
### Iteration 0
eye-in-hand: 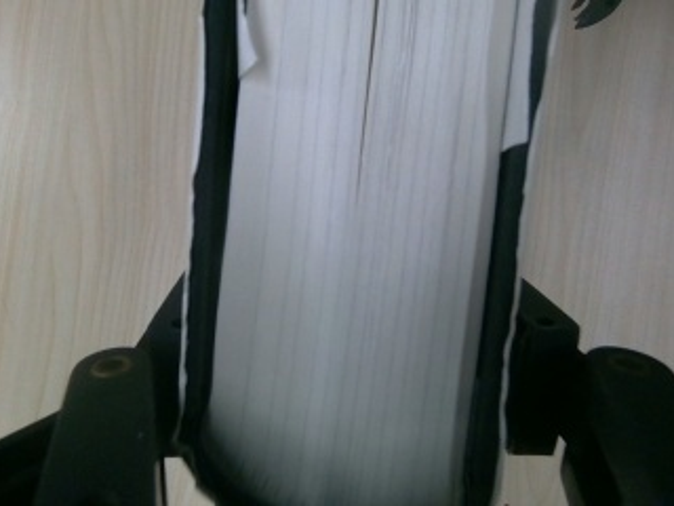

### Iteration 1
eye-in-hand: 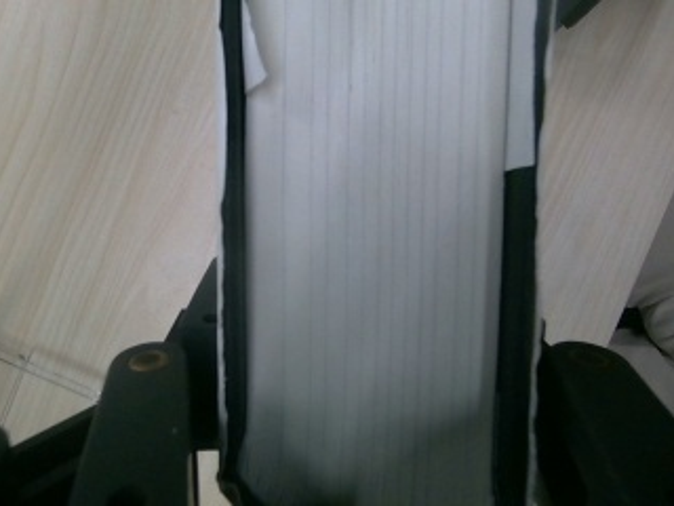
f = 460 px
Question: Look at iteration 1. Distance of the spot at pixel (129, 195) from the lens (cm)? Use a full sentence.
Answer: The camera depth at the spot at pixel (129, 195) is 26.3 cm.

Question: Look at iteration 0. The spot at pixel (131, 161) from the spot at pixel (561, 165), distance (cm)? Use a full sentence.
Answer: The distance separating the spot at pixel (131, 161) and the spot at pixel (561, 165) is roughly 25.5 cm.

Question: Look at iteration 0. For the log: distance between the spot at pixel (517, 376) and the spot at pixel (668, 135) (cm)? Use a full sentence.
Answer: The estimated distance from the spot at pixel (668, 135) to the spot at pixel (517, 376) is 24.9 cm.

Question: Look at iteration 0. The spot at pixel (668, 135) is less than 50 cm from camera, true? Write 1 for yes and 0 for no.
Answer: 1

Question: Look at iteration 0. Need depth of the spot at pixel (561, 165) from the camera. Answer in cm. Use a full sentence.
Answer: The camera's distance to the spot at pixel (561, 165) comes out to 26.5 cm.

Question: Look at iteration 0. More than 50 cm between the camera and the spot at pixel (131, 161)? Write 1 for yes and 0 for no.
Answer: 0

